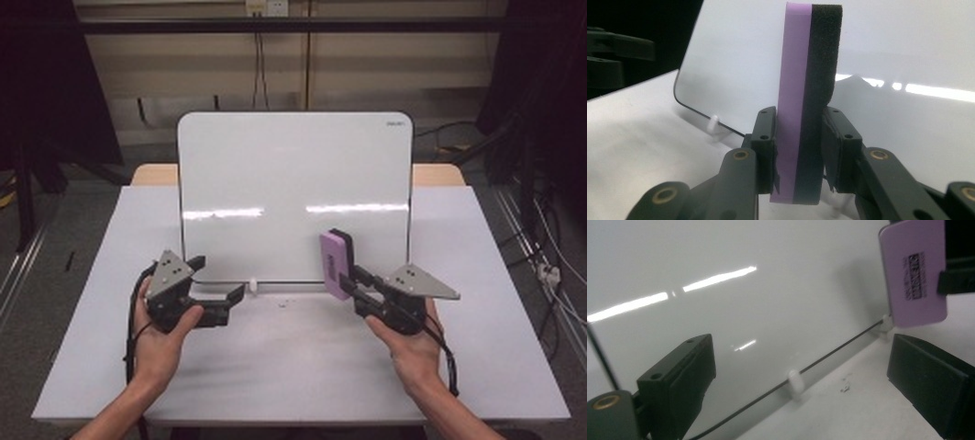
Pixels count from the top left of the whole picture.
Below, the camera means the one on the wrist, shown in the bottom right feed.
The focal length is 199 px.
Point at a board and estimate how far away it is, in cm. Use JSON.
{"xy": [725, 312], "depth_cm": 17.0}
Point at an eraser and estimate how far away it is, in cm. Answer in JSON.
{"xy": [913, 275], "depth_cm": 19.7}
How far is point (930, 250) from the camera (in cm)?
18.5
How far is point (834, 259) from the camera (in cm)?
24.2
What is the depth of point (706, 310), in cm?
16.2
